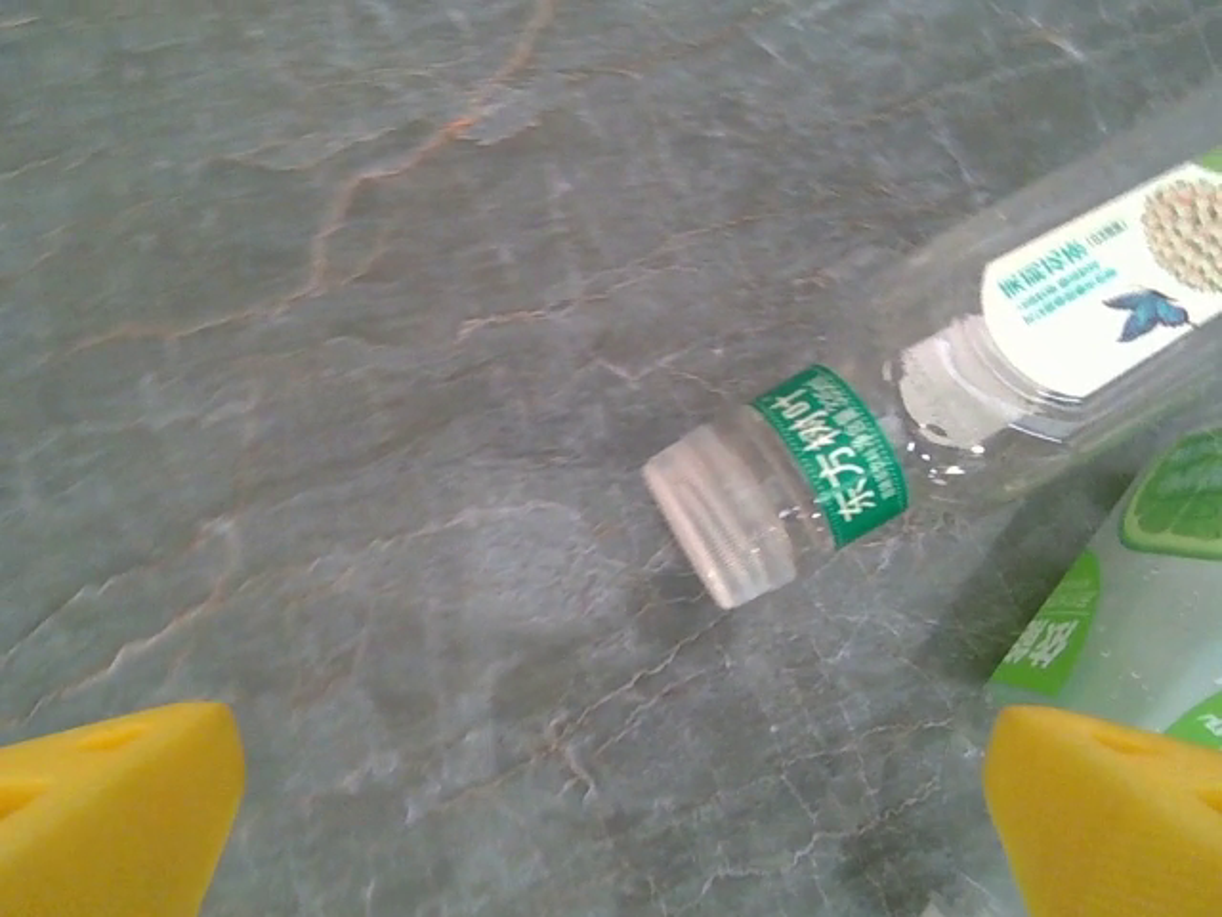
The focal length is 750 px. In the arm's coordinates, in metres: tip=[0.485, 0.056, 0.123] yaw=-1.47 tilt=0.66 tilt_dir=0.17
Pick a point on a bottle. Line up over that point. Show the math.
Bottle: pixel (1079, 333)
Spot straight below the gripper: (638, 676)
Offset right in the picture: about 0.089 m
Offset up in the picture: about 0.068 m
Picture right, in the arm's axes = (cos(yaw), sin(yaw)) = (cos(-1.47), sin(-1.47)) = (0.101, -0.995)
Picture up, in the arm's axes = (-sin(yaw), cos(yaw)) = (0.995, 0.101)
Move = offset right * picture right + offset up * picture up = 0.089 * (0.101, -0.995) + 0.068 * (0.995, 0.101) = (0.077, -0.082) m
New position = tip + move = (0.485, 0.056) + (0.077, -0.082) = (0.562, -0.026) m
Distance to move = sqrt(0.077^2 + (-0.082)^2) = 0.112 m
Already lined up (within 0.02 m)? 0.112 >= 0.02, so no
